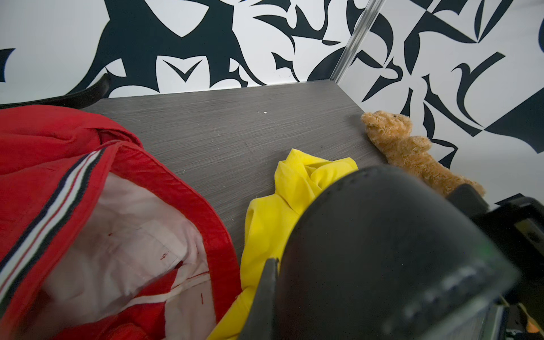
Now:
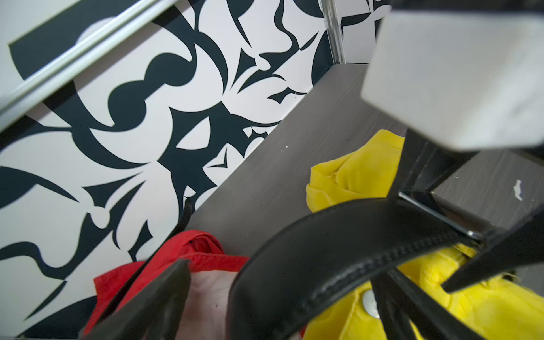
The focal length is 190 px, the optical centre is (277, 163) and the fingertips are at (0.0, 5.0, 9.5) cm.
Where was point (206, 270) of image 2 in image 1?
[136, 183]
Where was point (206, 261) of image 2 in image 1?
[148, 170]
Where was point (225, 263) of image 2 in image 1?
[173, 188]
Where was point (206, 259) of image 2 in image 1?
[152, 168]
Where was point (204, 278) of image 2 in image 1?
[126, 191]
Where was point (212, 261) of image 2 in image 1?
[156, 176]
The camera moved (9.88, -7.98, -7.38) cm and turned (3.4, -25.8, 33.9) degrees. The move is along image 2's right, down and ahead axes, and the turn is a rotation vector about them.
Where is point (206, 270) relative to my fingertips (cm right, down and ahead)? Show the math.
In image 1: (136, 183)
Lens distortion: small
Without the rotation = (136, 183) rotated by (-3.4, 25.8, -33.9) degrees = (267, 231)
Disparity in x = 267 - 206 = 61 px
Pixels from centre = 267 - 277 = -10 px
Depth = (focal length * move right - pixels from centre * move ahead) / disparity = (190 * 9.88 - (-10) * (-7.38)) / 61 = (1877.2 - 73.8) / 61 = 1803.4 / 61 = 29.6 cm
Right of the camera ~ -11.0 cm
Down from the camera ~ 15.6 cm
From the fingertips = (right, down, depth) - fingertips = (-11.0, 15.6, 29.6) - (0.0, 5.0, 9.5) = (-11.0, 10.6, 20.1) cm
Would the fingertips close on that exact spot? no
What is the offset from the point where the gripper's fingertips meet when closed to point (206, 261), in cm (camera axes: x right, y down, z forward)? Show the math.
In image 1: (148, 170)
Lens distortion: small
Without the rotation = (148, 170) rotated by (-3.4, 25.8, -33.9) degrees = (268, 217)
Disparity in x = 268 - 206 = 62 px
Pixels from centre = 268 - 277 = -9 px
Depth = (focal length * move right - pixels from centre * move ahead) / disparity = (190 * 9.88 - (-9) * (-7.38)) / 62 = (1877.2 - 66.42) / 62 = 1810.78 / 62 = 29.2 cm
Right of the camera ~ -10.9 cm
Down from the camera ~ 14.2 cm
From the fingertips = (right, down, depth) - fingertips = (-10.9, 14.2, 29.2) - (0.0, 5.0, 9.5) = (-10.9, 9.2, 19.7) cm
Would the fingertips close on that exact spot? no
